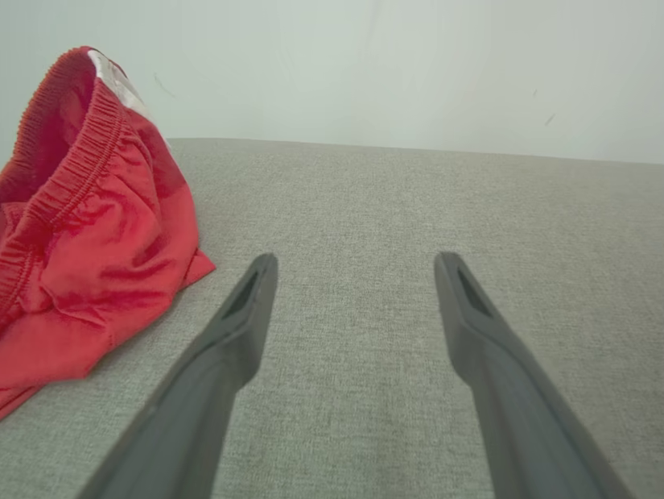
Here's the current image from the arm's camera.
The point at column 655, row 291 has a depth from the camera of 22.6 cm.
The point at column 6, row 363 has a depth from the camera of 18.4 cm.
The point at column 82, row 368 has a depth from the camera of 18.4 cm.
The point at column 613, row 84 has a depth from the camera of 51.9 cm.
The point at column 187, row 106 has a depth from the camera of 59.6 cm.
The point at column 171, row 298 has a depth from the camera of 21.9 cm.
